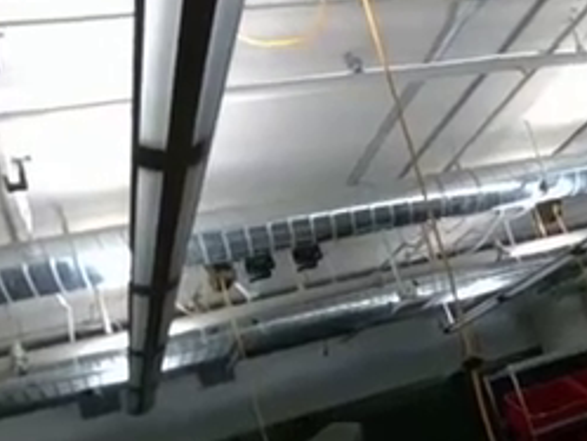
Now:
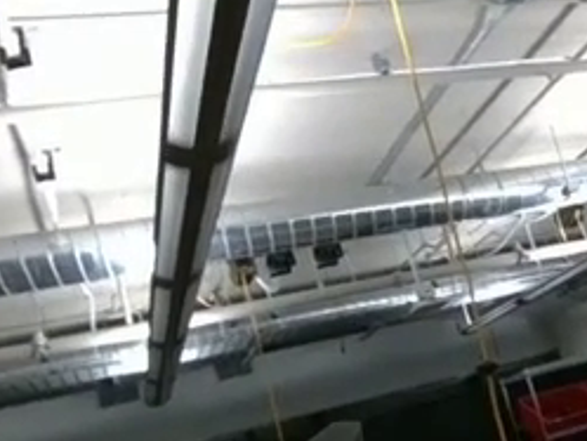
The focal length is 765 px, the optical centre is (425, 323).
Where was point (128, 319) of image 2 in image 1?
[107, 329]
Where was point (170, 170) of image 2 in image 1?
[144, 174]
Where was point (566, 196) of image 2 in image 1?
[544, 192]
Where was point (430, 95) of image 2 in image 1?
[404, 93]
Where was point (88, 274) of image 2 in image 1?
[64, 284]
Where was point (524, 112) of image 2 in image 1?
[499, 107]
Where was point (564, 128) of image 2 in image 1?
[540, 123]
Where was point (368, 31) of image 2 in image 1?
[340, 29]
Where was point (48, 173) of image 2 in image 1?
[20, 182]
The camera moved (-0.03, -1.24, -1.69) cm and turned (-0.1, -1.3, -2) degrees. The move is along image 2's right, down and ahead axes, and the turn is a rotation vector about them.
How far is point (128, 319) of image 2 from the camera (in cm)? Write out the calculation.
In image 1: (107, 329)
Lens distortion: small
Corrected for the turn = (107, 329) rotated by (0.1, 1.3, 2) degrees = (127, 317)
Disparity in y = 317 - 319 = -2 px, too small to triangulate
Depth ≈ 464.2 cm
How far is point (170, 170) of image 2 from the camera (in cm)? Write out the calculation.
In image 1: (144, 174)
Lens distortion: small
Corrected for the turn = (144, 174) rotated by (0.1, 1.3, 2) degrees = (169, 164)
Disparity in y = 164 - 170 = -6 px, too small to triangulate
Depth ≈ 210.5 cm
